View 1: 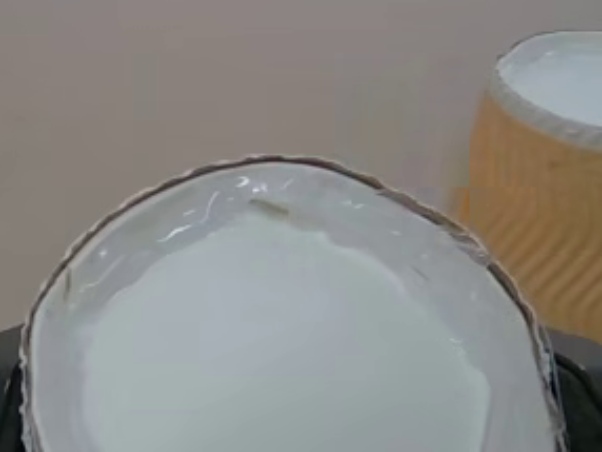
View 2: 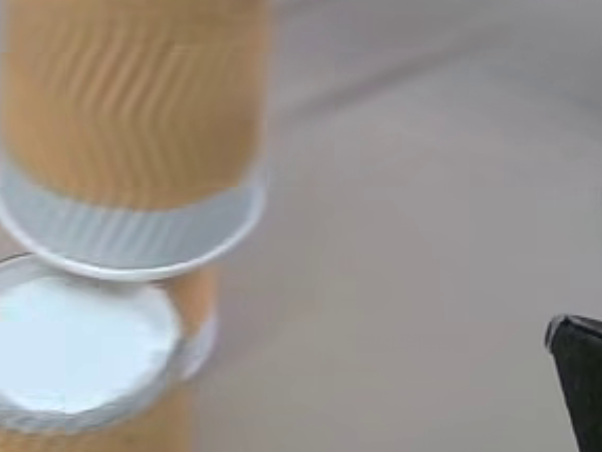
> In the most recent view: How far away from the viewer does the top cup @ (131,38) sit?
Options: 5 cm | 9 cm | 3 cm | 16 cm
16 cm
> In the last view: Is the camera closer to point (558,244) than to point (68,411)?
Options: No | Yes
No
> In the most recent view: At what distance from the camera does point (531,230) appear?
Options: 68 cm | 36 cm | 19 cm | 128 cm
36 cm
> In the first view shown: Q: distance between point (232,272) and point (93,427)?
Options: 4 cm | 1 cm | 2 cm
2 cm
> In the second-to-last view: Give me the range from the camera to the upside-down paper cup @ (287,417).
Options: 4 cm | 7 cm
7 cm
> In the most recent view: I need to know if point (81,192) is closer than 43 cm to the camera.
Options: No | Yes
Yes
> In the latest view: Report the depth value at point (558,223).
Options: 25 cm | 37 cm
37 cm
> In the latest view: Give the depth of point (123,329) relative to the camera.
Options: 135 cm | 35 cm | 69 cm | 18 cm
18 cm
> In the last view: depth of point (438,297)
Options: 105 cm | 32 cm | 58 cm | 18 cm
32 cm
